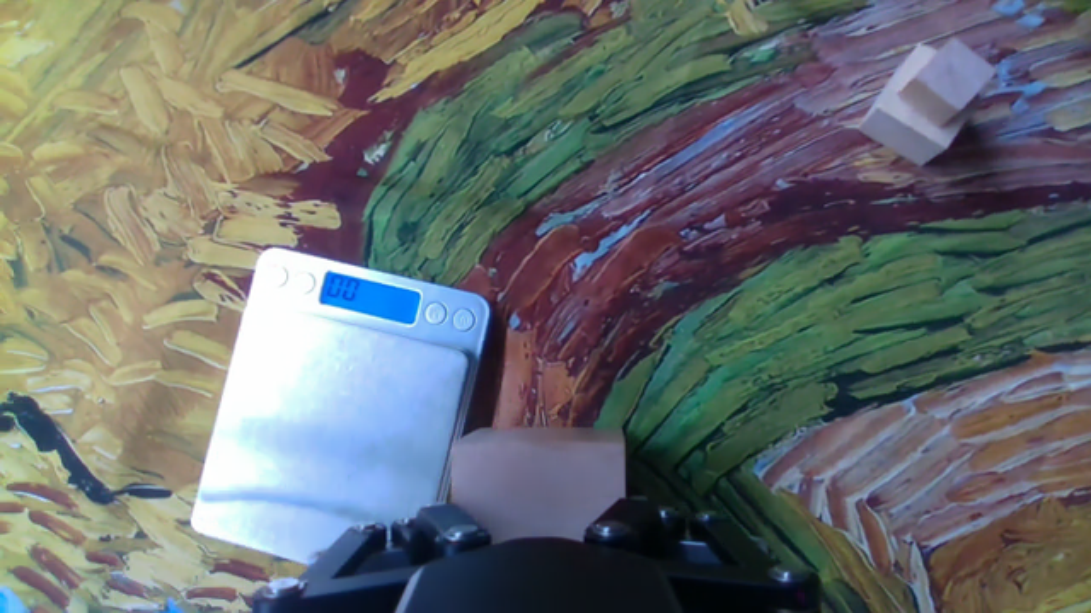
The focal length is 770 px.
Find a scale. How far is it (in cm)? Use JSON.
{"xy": [362, 339], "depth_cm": 32.0}
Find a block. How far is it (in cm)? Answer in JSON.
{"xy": [952, 77], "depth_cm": 26.4}
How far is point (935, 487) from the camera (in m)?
0.299
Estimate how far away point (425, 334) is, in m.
0.318
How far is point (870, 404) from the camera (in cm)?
30.4
